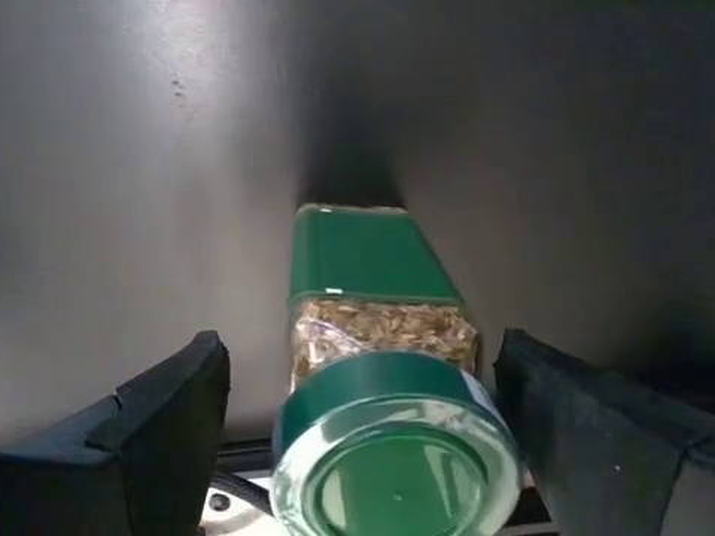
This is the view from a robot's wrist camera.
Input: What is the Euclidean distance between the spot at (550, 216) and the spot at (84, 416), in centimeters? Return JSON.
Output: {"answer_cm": 16.4}
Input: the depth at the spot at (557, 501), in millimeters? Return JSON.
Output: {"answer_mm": 86}
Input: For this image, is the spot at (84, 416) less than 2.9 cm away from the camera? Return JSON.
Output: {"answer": false}
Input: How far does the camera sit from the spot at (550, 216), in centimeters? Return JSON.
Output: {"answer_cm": 18.1}
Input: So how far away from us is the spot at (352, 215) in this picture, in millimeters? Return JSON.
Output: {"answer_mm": 156}
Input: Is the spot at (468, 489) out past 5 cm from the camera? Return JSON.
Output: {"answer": true}
